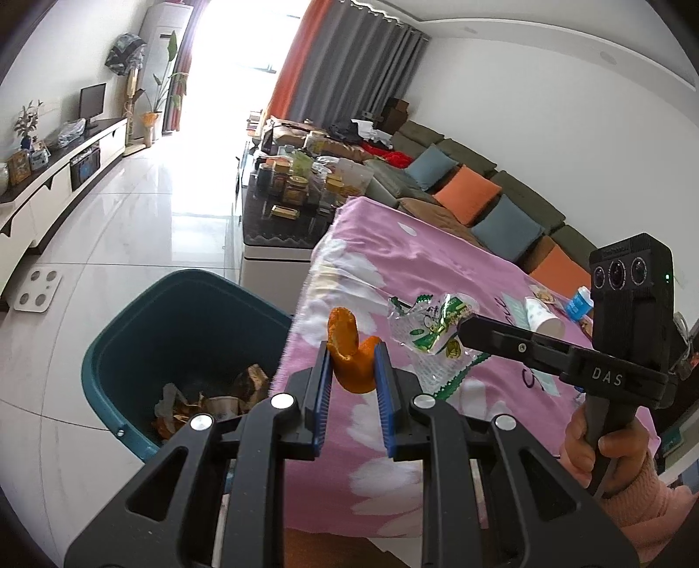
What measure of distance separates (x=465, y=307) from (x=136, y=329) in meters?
0.293

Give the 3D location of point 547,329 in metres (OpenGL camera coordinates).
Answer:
(0.277, -0.068, -0.304)

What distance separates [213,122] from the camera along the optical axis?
2883 mm

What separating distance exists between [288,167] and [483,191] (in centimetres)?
142.7

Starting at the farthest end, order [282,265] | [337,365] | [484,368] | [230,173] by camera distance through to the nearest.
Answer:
[230,173] → [282,265] → [484,368] → [337,365]

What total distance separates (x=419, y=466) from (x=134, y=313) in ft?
0.915

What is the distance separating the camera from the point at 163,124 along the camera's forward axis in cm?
223.0

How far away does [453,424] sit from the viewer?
65 millimetres

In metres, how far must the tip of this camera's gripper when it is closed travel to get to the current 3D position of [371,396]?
0.066

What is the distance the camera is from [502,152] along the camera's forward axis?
1.934m

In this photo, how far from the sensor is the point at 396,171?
2.166 m

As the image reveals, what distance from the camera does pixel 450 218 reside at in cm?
176.1

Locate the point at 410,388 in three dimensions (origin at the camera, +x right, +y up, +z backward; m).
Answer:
(0.021, -0.038, -0.088)

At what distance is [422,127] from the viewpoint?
2.582 m

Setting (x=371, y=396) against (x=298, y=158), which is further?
(x=298, y=158)

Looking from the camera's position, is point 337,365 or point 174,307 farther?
point 174,307

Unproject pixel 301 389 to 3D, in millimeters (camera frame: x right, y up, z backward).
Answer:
(-18, -37, -87)

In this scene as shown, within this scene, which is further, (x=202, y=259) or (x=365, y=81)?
(x=365, y=81)

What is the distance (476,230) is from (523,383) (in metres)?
1.668

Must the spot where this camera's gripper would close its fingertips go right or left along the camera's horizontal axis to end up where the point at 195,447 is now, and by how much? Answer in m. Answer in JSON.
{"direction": "left", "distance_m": 0.042}

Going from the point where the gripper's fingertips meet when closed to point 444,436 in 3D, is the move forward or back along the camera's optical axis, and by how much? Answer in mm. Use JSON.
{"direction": "back", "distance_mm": 69}

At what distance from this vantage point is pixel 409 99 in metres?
3.057

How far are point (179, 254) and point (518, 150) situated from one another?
8.540 feet

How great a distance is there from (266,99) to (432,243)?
3.457 metres

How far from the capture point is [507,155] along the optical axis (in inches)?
74.53

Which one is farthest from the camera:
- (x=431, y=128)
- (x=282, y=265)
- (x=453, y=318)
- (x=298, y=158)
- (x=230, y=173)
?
(x=431, y=128)

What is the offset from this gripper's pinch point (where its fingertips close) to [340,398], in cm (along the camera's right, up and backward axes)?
(-0.8, -4.2, -3.5)
